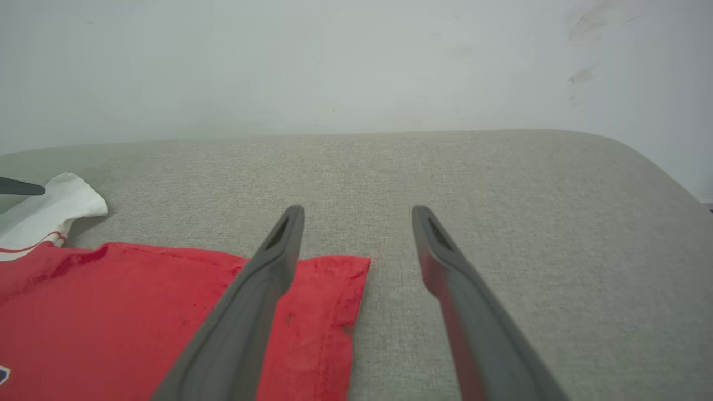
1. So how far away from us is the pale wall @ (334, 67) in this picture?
0.470m
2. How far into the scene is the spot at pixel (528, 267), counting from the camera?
0.195m
